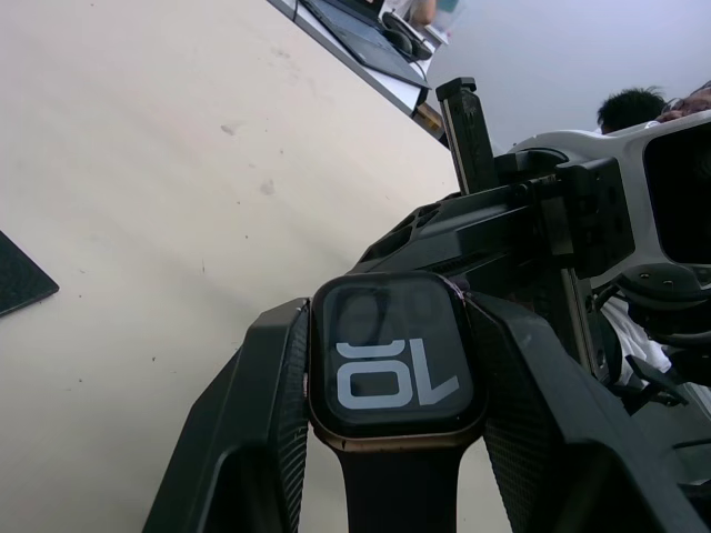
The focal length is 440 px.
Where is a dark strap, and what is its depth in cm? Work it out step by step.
Position in the image: (398, 493)
Edges: (346, 490), (456, 490)
Span in the image = 456 - 346 = 110 px
Real span: about 2.2 cm
Depth = focal length * real span / span in the image = 440 * 2.2 / 110 = 8.8 cm
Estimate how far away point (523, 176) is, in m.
0.149
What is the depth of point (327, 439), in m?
0.079
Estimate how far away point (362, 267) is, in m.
0.110
